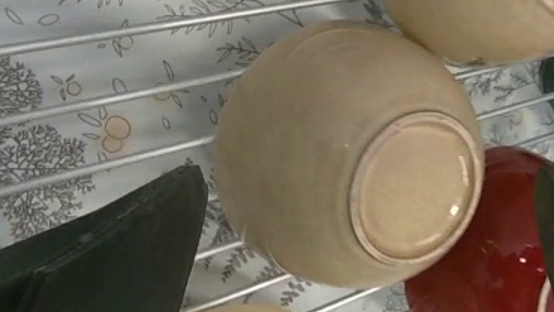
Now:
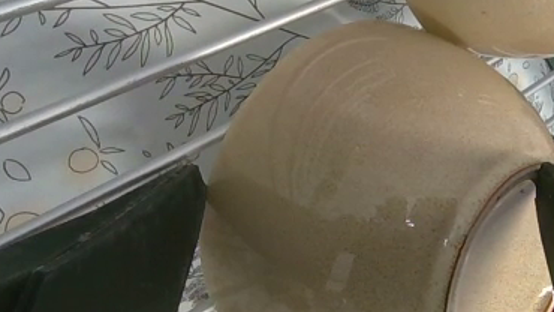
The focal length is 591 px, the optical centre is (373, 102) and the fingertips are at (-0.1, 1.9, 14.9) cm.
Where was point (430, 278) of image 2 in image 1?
[341, 170]
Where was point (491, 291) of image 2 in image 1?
[399, 202]
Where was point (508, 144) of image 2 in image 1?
[415, 93]
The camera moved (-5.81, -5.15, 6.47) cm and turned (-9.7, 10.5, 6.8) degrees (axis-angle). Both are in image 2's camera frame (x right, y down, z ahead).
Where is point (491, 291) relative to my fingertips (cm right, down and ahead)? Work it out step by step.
Same point in image 1: (399, 202)
Lens distortion: small
With the camera's turn undone = (399, 202) rotated by (9.7, -10.5, -6.8) degrees = (296, 104)
Disparity in x = 296 - 491 = -195 px
Pixels from centre = 296 - 373 = -77 px
Depth = (focal length × move right - pixels from centre × move ahead) / disparity = (591 × (-5.81) - (-77) × 6.47) / (-195) = (-3433.71 - (-498.19)) / (-195) = -2935.52 / (-195) = 15.1 cm
Right of the camera = (x - centre x) × depth / focal length = (491 - 373) × 15.1 / 591 = 3.0 cm
Down from the camera = (y - centre y) × depth / focal length = (291 - 102) × 15.1 / 591 = 4.8 cm
Offset = (right, down, depth) - fingertips = (3.0, 4.8, 15.1) - (-0.1, 1.9, 14.9) = (3.1, 2.9, 0.2) cm
Is that point where the fingertips would close? no
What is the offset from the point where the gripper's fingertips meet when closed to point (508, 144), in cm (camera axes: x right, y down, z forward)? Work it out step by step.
Same point in image 1: (415, 93)
Lens distortion: small
With the camera's turn undone = (415, 93) rotated by (9.7, -10.5, -6.8) degrees = (299, -7)
Disparity in x = 299 - 508 = -209 px
Pixels from centre = 299 - 373 = -74 px
Depth = (focal length × move right - pixels from centre × move ahead) / disparity = (591 × (-5.81) - (-74) × 6.47) / (-209) = (-3433.71 - (-478.78)) / (-209) = -2954.93 / (-209) = 14.1 cm
Right of the camera = (x - centre x) × depth / focal length = (508 - 373) × 14.1 / 591 = 3.2 cm
Down from the camera = (y - centre y) × depth / focal length = (144 - 102) × 14.1 / 591 = 1.0 cm
Offset = (right, down, depth) - fingertips = (3.2, 1.0, 14.1) - (-0.1, 1.9, 14.9) = (3.3, -0.9, -0.8) cm
Is that point where the fingertips would close? maybe
